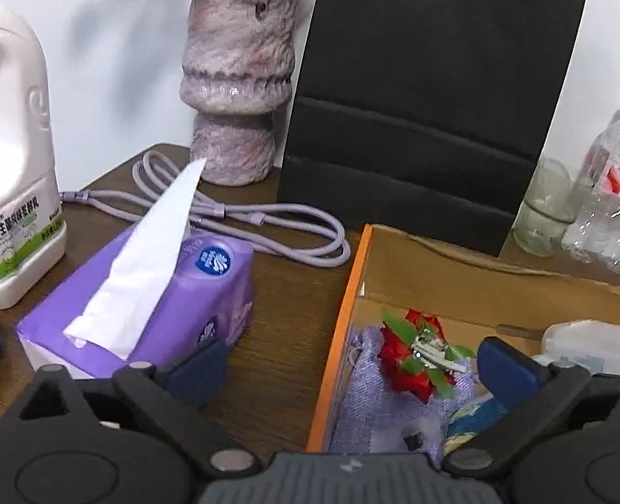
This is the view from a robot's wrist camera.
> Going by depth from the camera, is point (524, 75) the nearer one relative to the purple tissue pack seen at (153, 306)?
no
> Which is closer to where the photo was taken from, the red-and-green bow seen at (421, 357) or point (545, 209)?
the red-and-green bow seen at (421, 357)
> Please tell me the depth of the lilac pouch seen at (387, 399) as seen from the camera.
0.244 m
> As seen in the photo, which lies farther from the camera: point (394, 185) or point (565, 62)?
point (394, 185)
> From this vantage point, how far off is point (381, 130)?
0.379 m
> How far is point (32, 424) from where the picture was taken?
0.062 m
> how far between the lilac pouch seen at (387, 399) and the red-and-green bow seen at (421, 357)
0.035 m
